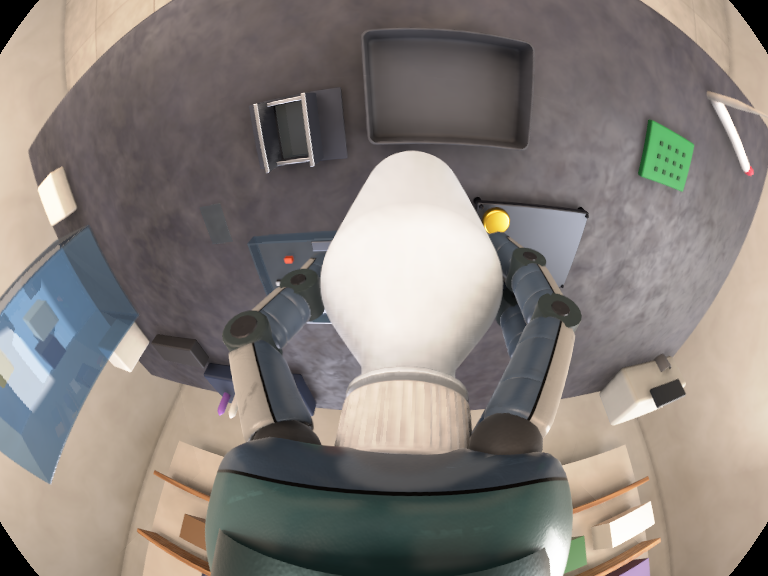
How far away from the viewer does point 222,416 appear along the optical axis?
197.4 centimetres

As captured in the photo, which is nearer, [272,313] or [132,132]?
[272,313]

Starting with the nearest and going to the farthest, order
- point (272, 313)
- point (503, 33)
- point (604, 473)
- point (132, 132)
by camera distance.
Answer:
point (272, 313) < point (503, 33) < point (132, 132) < point (604, 473)

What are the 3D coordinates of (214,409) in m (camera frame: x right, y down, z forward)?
(-1.591, 1.141, 2.022)

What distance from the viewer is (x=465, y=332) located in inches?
2.89

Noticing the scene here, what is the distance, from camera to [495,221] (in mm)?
299

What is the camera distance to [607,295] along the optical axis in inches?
16.46

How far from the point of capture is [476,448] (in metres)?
0.045

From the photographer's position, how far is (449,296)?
71 mm

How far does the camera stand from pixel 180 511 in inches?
40.97

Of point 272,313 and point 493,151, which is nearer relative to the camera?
point 272,313

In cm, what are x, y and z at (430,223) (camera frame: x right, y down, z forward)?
(1.3, -1.9, 7.6)

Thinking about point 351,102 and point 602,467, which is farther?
point 602,467

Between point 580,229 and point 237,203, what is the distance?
508 mm

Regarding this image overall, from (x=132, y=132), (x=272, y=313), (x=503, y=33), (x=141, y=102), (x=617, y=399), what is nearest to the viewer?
(x=272, y=313)

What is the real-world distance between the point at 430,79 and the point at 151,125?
41.2 cm

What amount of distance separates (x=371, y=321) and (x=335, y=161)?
296 mm

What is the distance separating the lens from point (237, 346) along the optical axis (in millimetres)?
73

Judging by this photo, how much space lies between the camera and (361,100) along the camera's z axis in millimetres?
260

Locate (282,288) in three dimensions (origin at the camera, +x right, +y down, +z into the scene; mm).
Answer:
(-38, 0, 95)

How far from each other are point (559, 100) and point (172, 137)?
0.536 m

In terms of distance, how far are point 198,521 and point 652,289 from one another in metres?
2.260

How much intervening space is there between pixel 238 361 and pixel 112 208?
2.008 ft
